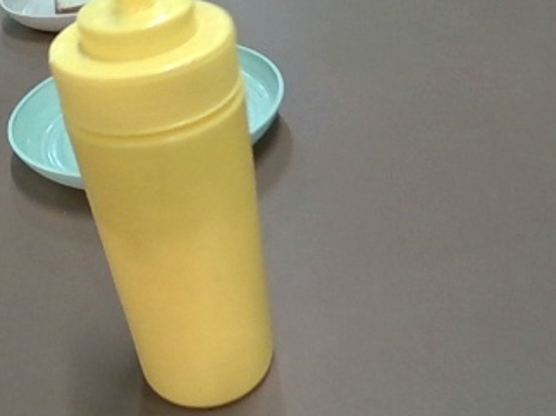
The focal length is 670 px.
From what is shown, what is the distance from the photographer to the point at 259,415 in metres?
0.289

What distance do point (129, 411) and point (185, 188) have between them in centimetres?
12.9

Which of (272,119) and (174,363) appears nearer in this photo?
(174,363)

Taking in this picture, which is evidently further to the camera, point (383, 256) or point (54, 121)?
point (54, 121)

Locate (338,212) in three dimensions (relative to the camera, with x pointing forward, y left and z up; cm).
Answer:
(39.7, -3.5, -0.3)

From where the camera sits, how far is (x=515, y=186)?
40.3 cm

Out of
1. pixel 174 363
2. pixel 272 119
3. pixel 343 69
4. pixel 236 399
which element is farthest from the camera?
pixel 343 69

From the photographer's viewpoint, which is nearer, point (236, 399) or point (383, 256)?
point (236, 399)

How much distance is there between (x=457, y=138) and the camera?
449 mm

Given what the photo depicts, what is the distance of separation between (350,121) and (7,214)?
24.3 centimetres

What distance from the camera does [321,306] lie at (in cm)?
33.8

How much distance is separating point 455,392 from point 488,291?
0.216 feet

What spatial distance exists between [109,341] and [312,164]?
7.09 inches

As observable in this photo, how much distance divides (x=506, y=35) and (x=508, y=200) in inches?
9.04

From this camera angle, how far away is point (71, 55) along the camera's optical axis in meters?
0.204

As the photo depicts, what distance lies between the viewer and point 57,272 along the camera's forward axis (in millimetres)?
373

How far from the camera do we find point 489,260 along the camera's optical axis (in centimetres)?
35.5

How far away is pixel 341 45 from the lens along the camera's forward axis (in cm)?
58.0

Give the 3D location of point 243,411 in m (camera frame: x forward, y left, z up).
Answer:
(0.291, 0.015, -0.090)

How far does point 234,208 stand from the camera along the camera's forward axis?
241mm

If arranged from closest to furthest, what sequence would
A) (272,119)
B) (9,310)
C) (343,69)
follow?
1. (9,310)
2. (272,119)
3. (343,69)

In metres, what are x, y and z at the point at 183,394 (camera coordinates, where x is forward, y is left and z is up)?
(0.287, 0.041, -0.081)

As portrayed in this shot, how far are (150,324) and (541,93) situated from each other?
13.80 inches
